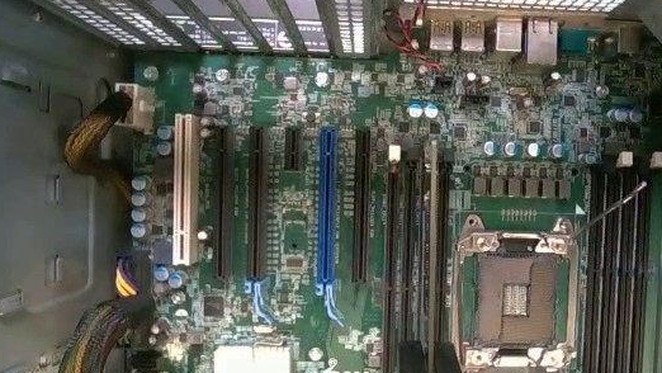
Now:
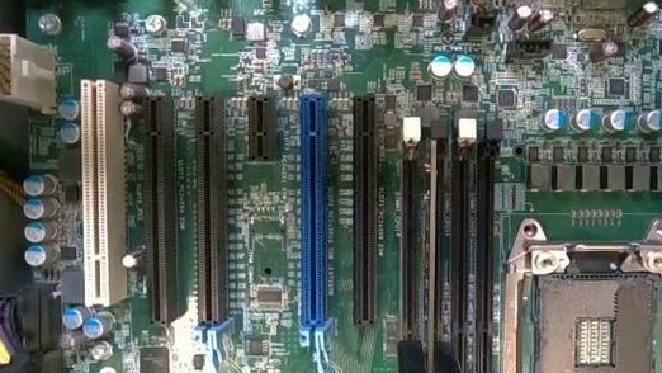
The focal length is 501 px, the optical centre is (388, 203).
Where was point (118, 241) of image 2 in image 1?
[194, 222]
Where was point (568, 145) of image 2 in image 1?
[501, 165]
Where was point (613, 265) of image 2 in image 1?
[529, 248]
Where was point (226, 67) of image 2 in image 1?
[269, 106]
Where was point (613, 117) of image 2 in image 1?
[530, 147]
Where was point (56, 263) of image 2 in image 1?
[149, 236]
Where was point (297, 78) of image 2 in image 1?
[318, 114]
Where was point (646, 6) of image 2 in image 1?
[552, 75]
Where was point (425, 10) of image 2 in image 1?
[406, 71]
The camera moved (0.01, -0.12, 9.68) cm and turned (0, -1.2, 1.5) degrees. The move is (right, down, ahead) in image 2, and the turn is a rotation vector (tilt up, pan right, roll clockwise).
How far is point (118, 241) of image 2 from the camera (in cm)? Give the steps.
Same point in image 1: (194, 222)
Lens distortion: small
Without the rotation = (194, 222) rotated by (0, 1.2, -1.5) degrees = (207, 227)
Disparity in x = 207 − 118 = 89 px
Pixels from centre = 207 − 388 = -181 px
Depth = (focal length × move right − pixels from centre × move ahead) / disparity = (501 × 0.01 − (-181) × 9.68) / 89 = (5.01 − (-1752.08)) / 89 = 1757.09 / 89 = 19.7 cm
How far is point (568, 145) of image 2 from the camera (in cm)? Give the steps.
Same point in image 1: (501, 165)
Lens distortion: small
Without the rotation = (501, 165) rotated by (0, 1.2, -1.5) degrees = (511, 162)
Disparity in x = 511 − 568 = -57 px
Pixels from centre = 511 − 388 = 123 px
Depth = (focal length × move right − pixels from centre × move ahead) / disparity = (501 × 0.01 − 123 × 9.68) / (-57) = (5.01 − 1190.64) / (-57) = -1185.63 / (-57) = 20.8 cm
